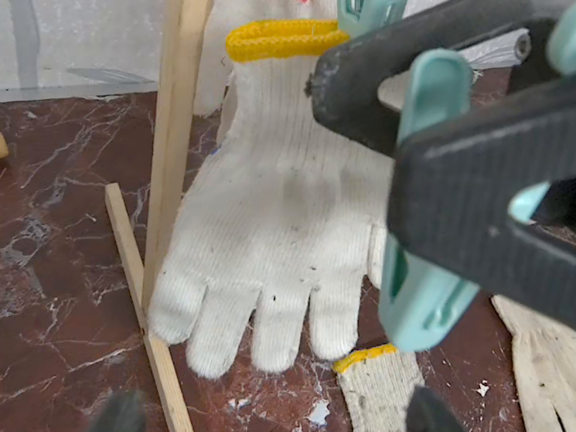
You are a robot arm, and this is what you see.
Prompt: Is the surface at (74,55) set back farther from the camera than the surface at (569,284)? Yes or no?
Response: yes

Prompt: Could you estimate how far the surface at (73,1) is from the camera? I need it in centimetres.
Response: Around 51.9 cm.

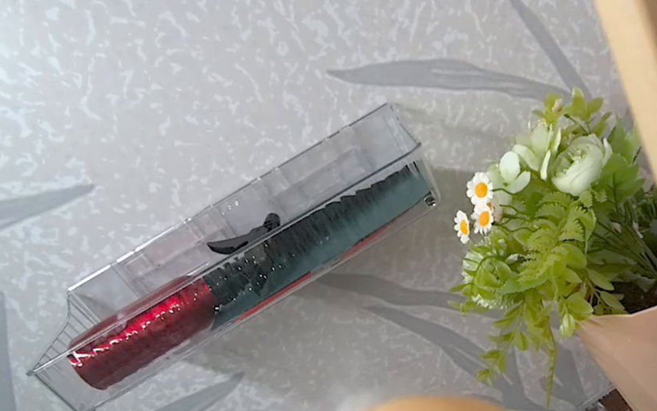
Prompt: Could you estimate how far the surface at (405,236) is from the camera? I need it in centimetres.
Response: Around 58.6 cm.

